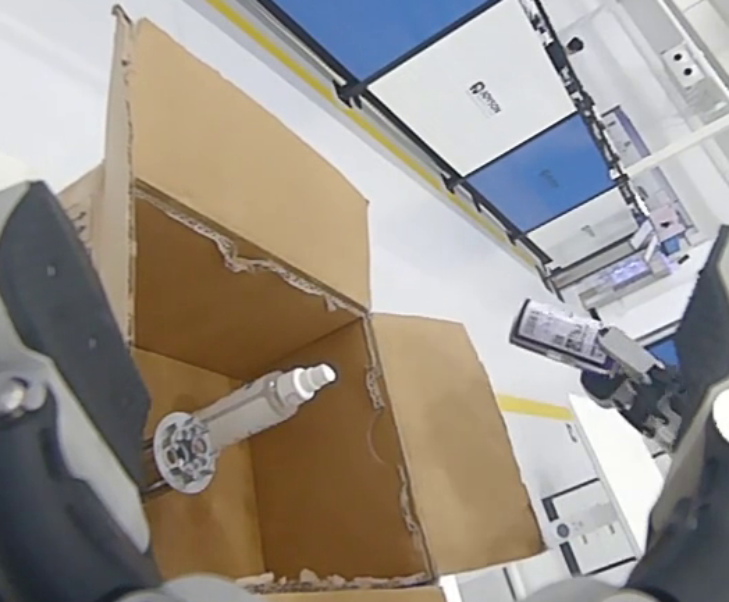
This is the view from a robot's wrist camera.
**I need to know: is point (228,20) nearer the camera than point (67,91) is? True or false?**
False

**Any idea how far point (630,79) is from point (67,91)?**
6.12 metres

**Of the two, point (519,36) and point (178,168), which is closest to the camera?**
Point (178,168)

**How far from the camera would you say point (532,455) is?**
3.48 metres

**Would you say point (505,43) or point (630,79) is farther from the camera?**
Point (630,79)

